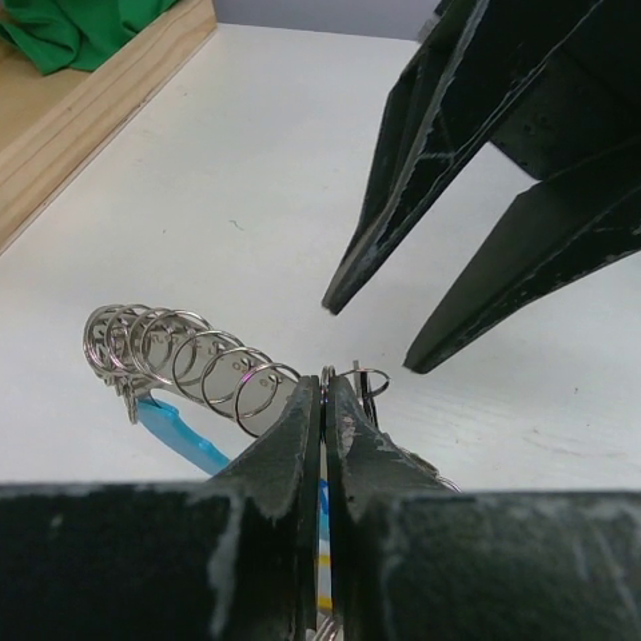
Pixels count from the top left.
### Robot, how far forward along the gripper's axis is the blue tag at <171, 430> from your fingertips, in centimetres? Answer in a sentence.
The along-axis distance from the fingertips to the blue tag at <171, 430> works out to 1.6cm.

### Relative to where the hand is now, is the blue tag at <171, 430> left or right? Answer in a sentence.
With respect to the fingers, the blue tag at <171, 430> is located on the left.

